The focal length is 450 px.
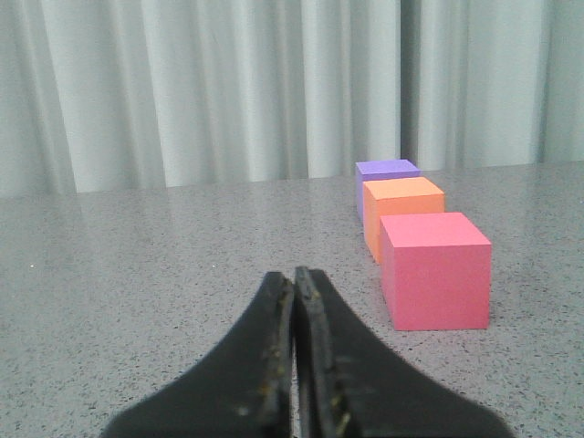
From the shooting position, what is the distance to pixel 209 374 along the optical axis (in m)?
0.070

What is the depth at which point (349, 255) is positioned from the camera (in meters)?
0.416

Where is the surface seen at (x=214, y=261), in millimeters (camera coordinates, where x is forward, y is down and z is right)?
(423, 59, -74)

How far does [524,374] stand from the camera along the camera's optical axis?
0.817ft

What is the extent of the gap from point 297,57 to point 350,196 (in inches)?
9.50

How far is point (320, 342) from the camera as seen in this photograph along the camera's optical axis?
0.082 metres

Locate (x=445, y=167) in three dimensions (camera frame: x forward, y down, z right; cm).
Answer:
(71.6, -5.0, 24.4)

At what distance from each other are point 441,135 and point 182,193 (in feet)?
1.336

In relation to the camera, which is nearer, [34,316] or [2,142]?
[34,316]

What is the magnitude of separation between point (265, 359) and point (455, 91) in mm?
693

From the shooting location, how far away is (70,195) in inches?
27.70

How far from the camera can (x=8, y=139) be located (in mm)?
698

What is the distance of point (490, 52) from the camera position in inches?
26.38

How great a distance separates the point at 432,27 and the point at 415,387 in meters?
0.666

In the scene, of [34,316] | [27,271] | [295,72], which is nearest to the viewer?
[34,316]

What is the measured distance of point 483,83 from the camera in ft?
2.250

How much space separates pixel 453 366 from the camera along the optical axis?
0.850 ft

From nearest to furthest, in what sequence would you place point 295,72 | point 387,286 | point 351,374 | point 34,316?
point 351,374 < point 387,286 < point 34,316 < point 295,72

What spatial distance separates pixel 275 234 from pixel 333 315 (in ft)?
1.283

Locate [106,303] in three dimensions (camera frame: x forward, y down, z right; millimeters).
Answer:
(360, 84, -149)

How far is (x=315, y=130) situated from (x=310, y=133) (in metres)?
0.010

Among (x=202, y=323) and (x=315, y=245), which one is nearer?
(x=202, y=323)

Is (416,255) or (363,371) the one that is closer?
(363,371)
